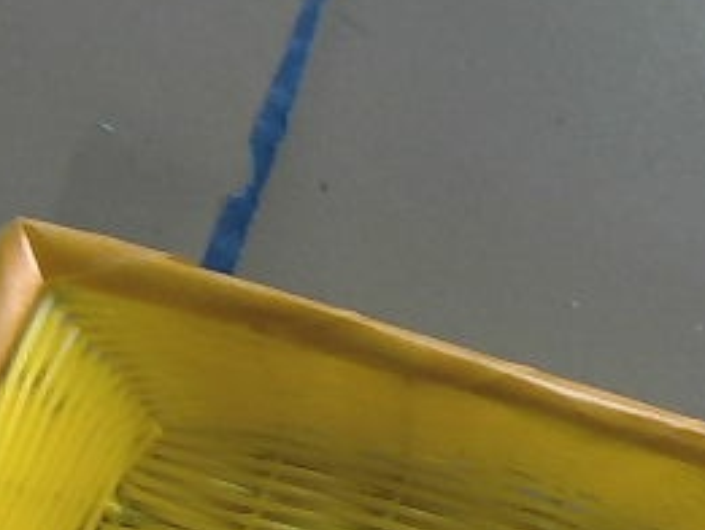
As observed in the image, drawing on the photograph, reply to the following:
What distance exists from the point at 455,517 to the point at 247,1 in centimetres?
16.8

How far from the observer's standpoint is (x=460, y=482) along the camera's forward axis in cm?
35.1

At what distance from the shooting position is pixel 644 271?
0.371m

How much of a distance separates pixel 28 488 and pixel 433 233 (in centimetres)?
13.6

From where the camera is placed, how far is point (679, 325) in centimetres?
36.7

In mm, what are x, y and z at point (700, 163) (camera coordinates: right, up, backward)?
(106, 31, -375)

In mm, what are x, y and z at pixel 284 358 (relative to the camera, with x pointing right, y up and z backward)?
(-17, -23, -316)

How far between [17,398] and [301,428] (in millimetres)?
77

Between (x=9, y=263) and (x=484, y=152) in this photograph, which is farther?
(x=484, y=152)

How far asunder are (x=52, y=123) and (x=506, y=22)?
140mm

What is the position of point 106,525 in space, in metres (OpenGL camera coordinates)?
(-0.069, -0.074, -0.358)

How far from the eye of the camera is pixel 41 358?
0.320 m

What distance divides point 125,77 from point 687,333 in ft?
0.610

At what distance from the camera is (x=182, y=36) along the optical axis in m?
0.394

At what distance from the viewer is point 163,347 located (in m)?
0.331

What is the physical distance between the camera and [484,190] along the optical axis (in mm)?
379

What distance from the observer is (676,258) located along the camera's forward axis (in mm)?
371

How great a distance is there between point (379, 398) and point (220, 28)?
136 millimetres

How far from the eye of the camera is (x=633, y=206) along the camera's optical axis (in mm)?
374

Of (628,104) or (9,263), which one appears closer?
(9,263)
